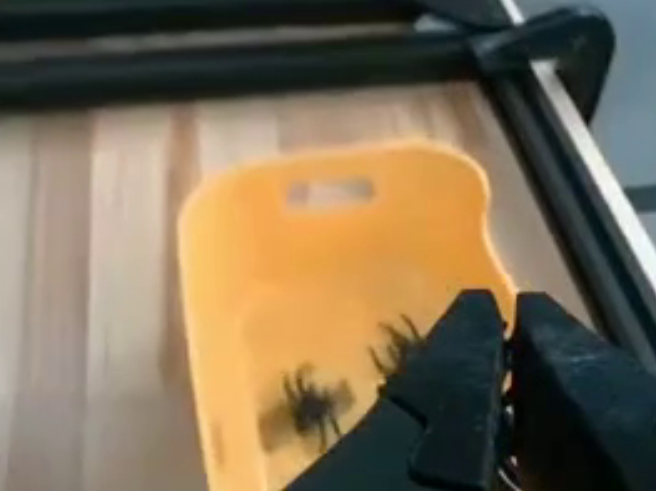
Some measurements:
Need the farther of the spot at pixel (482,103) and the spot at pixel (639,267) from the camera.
The spot at pixel (482,103)
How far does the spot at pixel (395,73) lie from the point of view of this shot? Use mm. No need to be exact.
392 mm
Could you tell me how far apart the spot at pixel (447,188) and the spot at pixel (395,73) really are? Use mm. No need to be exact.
126 mm
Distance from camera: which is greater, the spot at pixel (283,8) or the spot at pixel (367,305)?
The spot at pixel (283,8)
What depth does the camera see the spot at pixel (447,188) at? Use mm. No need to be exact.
283 mm
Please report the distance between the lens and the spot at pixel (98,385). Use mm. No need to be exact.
289 mm
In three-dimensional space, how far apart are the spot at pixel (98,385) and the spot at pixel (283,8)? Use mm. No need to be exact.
215 mm
